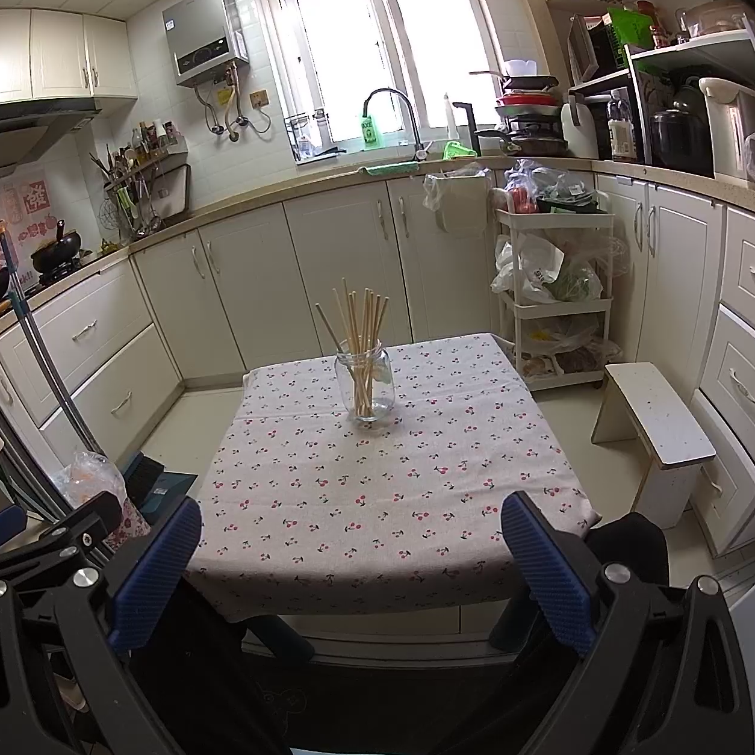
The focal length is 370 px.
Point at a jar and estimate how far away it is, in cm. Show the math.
Location: (364, 376)
Opposite edges: (338, 384), (392, 376)
Span in the image = √((392 - 338)² + (384 - 376)²) = 55 px
Real span ≈ 8.2 cm
Distance = focal length × real span / span in the image = 370 × 8.2 / 55 = 55.2 cm
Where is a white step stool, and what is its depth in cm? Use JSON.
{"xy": [642, 406], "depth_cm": 67.4}
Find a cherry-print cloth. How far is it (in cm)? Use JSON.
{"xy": [334, 515], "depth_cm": 43.8}
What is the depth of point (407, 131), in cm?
143.9
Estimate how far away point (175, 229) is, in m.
1.273
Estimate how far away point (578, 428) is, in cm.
101.6
